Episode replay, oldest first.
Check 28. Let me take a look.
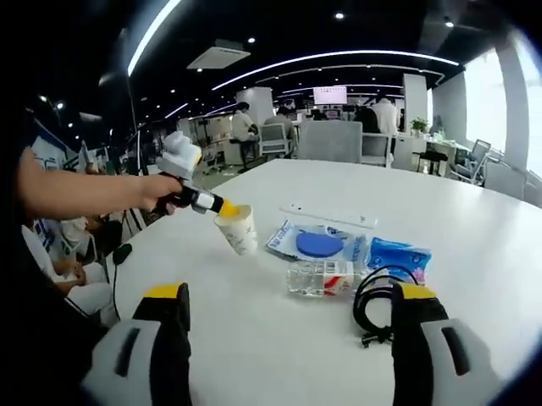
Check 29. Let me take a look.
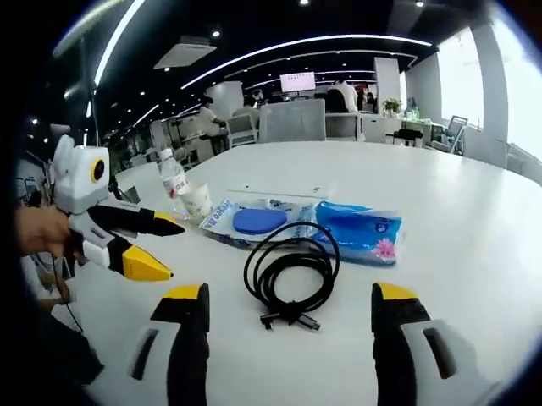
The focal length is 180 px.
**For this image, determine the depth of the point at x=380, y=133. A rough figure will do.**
The camera is 259 centimetres from the point at x=380, y=133.

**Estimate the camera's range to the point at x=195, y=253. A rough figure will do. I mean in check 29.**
Looks like 30 centimetres.

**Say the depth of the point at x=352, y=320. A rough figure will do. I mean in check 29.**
Looks like 17 centimetres.

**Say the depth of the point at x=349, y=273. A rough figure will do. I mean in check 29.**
23 centimetres, roughly.

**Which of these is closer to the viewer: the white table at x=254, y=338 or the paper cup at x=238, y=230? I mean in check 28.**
Closer: the white table

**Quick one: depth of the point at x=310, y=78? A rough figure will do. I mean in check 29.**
258 centimetres.

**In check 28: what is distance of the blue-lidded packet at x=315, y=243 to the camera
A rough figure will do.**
The depth is 40 centimetres.

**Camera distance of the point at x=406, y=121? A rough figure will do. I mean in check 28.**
Roughly 385 centimetres from the viewpoint.

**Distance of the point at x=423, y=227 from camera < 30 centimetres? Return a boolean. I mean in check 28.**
false

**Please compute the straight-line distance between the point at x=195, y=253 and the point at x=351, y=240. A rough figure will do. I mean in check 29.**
Just about 28 centimetres.

